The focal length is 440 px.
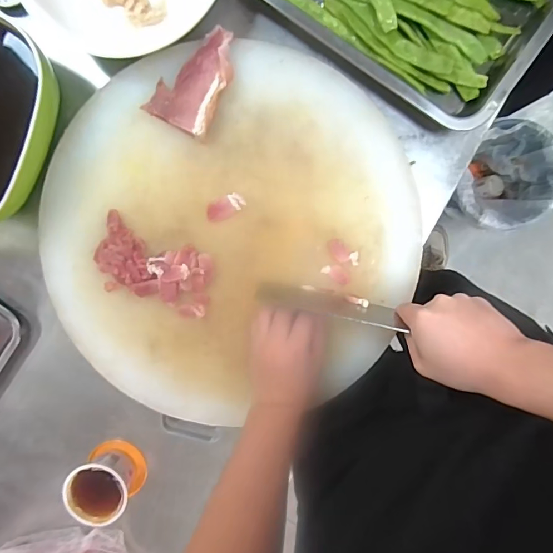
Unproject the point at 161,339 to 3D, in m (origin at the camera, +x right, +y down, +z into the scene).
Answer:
(-0.148, 0.080, 0.569)

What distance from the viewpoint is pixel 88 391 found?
0.622m

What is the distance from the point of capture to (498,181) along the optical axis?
123.0 centimetres

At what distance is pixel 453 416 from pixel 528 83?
2.989ft

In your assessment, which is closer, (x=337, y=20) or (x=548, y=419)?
(x=548, y=419)

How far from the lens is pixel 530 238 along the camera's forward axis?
52.01 inches

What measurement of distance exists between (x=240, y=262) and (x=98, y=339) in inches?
8.06

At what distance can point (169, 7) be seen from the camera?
0.539 metres

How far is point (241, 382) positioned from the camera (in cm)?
56.5

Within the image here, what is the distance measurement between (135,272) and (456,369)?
37.1cm

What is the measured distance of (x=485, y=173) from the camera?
1.271 metres

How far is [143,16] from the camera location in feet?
1.769

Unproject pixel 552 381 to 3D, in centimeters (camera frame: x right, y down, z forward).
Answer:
(21.6, 8.2, 34.7)

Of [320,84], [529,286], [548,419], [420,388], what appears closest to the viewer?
[548,419]

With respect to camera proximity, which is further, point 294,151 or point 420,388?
point 294,151

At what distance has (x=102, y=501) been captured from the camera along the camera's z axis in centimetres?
56.8

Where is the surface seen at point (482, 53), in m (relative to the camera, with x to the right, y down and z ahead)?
(0.238, -0.258, 0.513)

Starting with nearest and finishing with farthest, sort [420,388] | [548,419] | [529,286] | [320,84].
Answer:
[548,419] → [420,388] → [320,84] → [529,286]

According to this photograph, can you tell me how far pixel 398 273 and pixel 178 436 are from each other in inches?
13.99

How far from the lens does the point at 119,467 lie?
0.577 metres

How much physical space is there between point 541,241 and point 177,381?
121.1 centimetres

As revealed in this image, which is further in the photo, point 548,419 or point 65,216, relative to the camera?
point 65,216

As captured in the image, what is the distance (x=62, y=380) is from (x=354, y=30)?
59.1 centimetres
